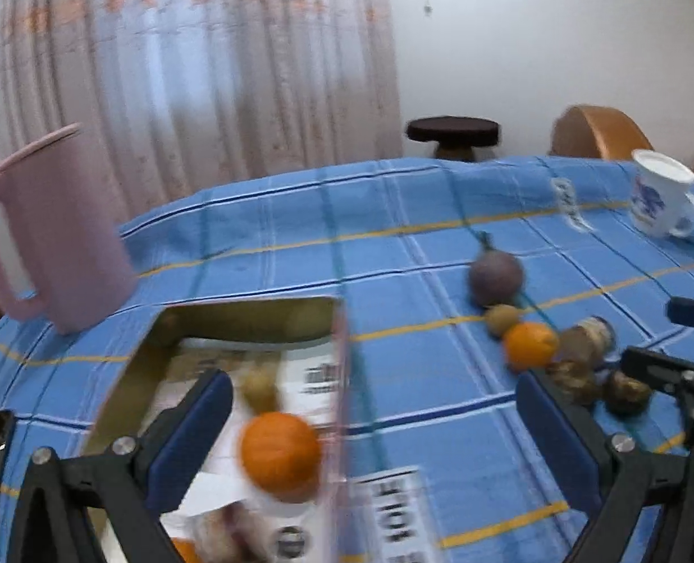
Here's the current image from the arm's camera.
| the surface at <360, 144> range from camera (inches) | 78.9 |
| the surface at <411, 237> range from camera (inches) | 14.5 |
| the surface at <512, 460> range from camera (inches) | 6.1 |
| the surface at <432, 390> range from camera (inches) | 8.1 |
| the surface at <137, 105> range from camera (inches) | 30.9 |
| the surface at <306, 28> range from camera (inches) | 52.2 |
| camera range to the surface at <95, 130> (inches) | 27.5 |
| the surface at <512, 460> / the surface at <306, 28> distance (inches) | 70.6 |
